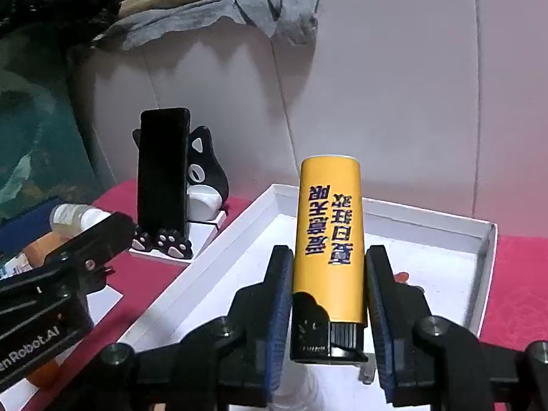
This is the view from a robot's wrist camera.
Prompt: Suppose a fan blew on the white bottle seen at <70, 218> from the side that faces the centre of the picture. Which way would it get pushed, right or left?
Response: Left

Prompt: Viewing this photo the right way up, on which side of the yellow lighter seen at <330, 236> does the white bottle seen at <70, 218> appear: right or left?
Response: Left

